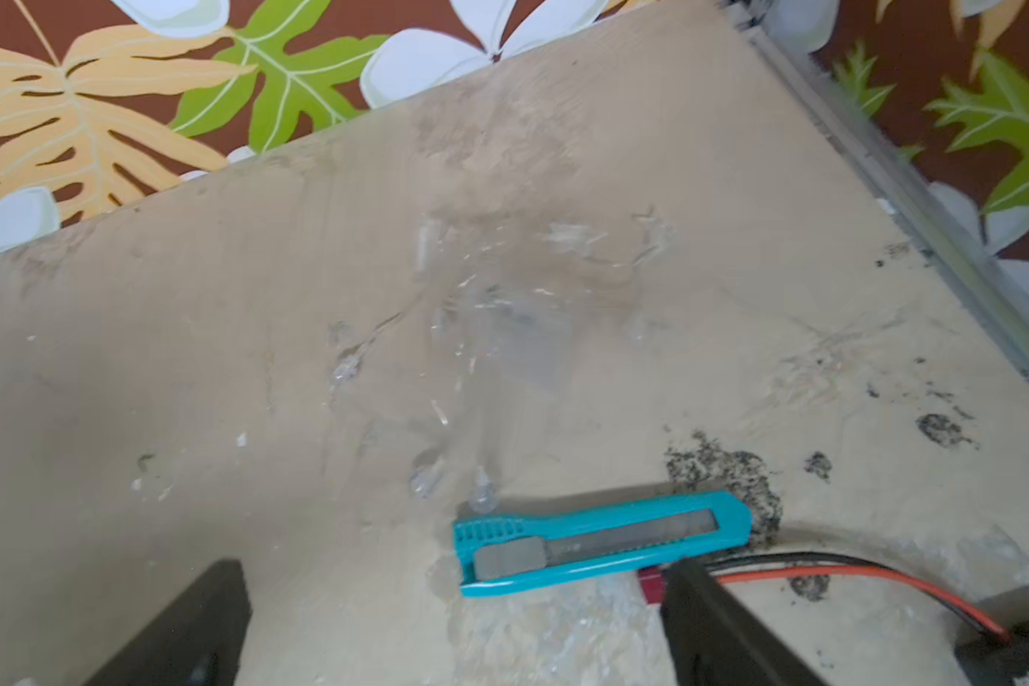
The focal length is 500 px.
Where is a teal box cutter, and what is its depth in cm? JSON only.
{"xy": [515, 553], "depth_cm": 24.2}
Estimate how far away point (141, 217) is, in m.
0.413
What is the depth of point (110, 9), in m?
0.323
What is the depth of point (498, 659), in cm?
23.7
